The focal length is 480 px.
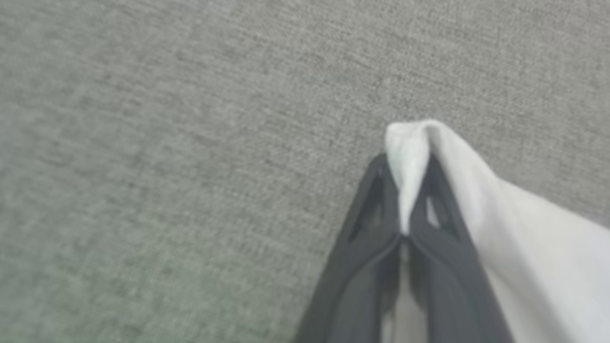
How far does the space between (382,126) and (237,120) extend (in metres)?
0.031

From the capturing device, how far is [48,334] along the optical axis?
0.293ft

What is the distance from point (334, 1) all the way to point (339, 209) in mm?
59

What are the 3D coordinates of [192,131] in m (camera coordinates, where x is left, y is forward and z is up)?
(0.023, 0.106, 0.008)

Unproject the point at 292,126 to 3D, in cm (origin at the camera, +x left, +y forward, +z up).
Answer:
(0.2, 10.7, 1.0)

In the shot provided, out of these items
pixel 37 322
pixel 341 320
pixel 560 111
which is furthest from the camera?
pixel 560 111

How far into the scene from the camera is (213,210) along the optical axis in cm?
9.8

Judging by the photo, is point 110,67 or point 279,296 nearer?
point 279,296

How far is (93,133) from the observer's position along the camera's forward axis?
0.344 feet

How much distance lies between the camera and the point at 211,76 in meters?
0.112

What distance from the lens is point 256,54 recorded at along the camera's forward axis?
11.5 cm

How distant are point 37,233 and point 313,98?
0.057 meters

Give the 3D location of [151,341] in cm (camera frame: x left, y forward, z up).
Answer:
(2.5, 8.9, -2.8)

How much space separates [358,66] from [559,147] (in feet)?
0.175

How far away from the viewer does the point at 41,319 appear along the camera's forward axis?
90mm

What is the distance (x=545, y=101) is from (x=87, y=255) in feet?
0.346

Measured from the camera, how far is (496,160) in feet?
0.339

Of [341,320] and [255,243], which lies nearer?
[341,320]

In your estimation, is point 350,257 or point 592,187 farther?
point 592,187

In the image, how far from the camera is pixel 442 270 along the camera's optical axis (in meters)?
0.070

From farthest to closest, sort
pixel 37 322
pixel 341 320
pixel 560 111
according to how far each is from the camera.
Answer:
pixel 560 111, pixel 37 322, pixel 341 320

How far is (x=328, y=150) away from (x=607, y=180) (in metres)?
0.068

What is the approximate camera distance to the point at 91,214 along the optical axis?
9.8 cm
